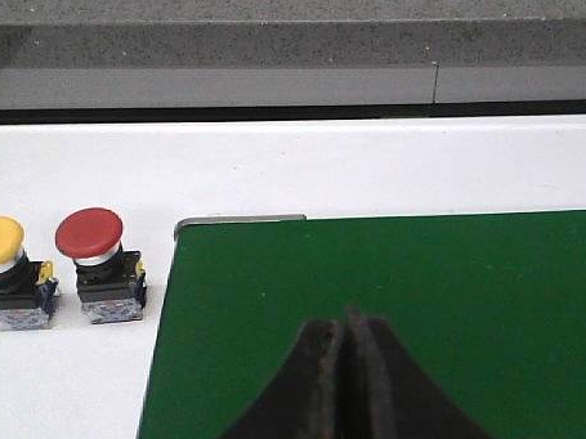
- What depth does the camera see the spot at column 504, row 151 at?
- roughly 51.6 centimetres
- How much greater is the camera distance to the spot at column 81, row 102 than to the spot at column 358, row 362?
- roughly 47.1 centimetres
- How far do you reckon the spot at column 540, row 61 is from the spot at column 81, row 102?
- roughly 39.4 centimetres
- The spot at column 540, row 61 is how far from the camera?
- roughly 50.8 centimetres
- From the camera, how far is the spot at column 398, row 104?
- roughly 55.5 centimetres
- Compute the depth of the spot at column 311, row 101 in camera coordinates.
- roughly 55.8 centimetres
